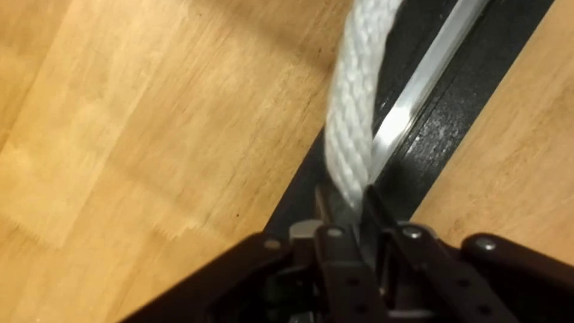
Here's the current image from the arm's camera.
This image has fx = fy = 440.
**Let me know whether the spot at pixel <445, 150> is farther from the camera than 200 millimeters. Reply YES or NO.**
YES

**Which object, the spot at pixel <120, 9> or the spot at pixel <339, 313>, has more distance to the camera?**
spot at pixel <120, 9>

**Tell me how far into the scene the spot at pixel <276, 222> sits, measured from the camera. Give it in millimeters. Digits only.**
253

**So how far away from us is the spot at pixel <463, 172> in this picture, in millimeters? Digits only.**
295

